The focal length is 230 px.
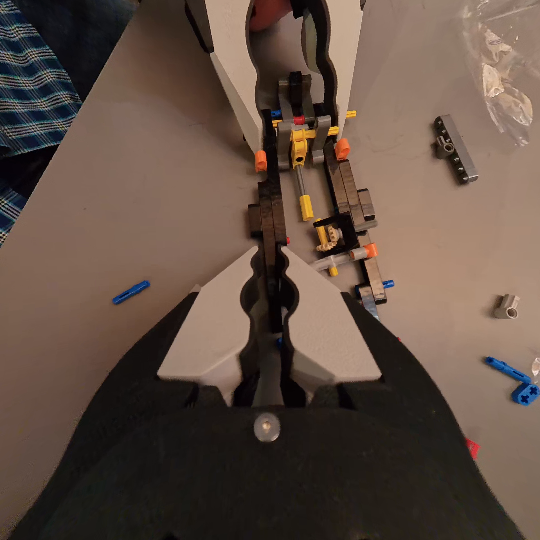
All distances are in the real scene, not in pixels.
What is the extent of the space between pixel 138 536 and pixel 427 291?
174mm

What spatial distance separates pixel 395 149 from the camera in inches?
6.74

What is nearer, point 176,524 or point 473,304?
point 176,524

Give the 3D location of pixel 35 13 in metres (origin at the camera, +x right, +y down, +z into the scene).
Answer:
(-0.226, -0.248, 0.219)

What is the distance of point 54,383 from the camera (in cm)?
14.1

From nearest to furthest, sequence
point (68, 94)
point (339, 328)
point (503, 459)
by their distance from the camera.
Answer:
point (339, 328), point (503, 459), point (68, 94)

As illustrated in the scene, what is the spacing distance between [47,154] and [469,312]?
0.385m

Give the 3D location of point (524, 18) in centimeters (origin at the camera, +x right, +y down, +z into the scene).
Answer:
(21.5, -21.2, 19.1)

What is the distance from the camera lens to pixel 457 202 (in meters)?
0.163

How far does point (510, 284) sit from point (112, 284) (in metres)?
0.269

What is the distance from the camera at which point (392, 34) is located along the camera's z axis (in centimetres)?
18.9

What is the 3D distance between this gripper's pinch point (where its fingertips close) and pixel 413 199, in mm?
110

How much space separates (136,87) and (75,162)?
77 millimetres

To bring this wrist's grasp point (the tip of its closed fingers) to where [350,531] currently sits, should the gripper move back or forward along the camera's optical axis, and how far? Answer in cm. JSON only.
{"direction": "back", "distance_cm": 11.6}

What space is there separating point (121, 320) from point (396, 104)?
257mm

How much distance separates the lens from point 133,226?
160 millimetres

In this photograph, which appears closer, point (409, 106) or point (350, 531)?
point (350, 531)

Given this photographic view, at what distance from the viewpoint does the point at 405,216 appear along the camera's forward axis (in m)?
0.162

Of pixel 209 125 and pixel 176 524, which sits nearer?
pixel 176 524

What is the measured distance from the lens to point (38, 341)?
146 millimetres

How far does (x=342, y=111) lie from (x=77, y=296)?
21.5 centimetres

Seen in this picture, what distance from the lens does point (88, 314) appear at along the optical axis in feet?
0.490

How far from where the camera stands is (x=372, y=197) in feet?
0.539

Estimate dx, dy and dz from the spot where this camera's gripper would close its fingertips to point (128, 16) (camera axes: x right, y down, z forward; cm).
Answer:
(-16.2, -27.4, 10.5)

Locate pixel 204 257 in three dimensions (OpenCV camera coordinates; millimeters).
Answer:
(-45, -9, 157)

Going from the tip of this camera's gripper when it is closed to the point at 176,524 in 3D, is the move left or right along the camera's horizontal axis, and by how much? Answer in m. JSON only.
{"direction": "left", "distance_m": 0.016}

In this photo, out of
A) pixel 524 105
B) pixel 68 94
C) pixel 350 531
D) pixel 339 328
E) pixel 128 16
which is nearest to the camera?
pixel 350 531
